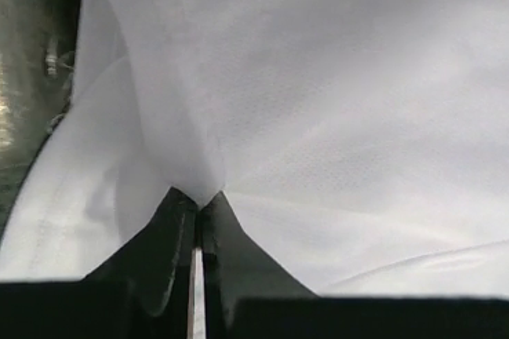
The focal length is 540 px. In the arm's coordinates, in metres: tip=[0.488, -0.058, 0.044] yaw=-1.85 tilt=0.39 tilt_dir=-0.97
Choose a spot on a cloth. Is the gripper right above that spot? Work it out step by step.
Cloth: pixel (410, 131)
Where the gripper would land: (188, 156)
Gap right in the image ≈ 0.078 m
Gap up in the image ≈ -0.003 m
Image right, in the arm's axes = (cos(yaw), sin(yaw)) = (cos(-1.85), sin(-1.85)) = (-0.276, -0.961)
Image up, in the arm's axes = (-sin(yaw), cos(yaw)) = (0.961, -0.276)
Move = gap right · image right + gap up · image up = 0.078 · (-0.276, -0.961) + (-0.003) · (0.961, -0.276) = (-0.024, -0.074) m
Target = tip + move = (0.488, -0.058) + (-0.024, -0.074) = (0.464, -0.132) m
Length of the move = √((-0.024)² + (-0.074)²) = 0.078 m
Lined up (within 0.02 m)? 0.078 ≥ 0.02, so no
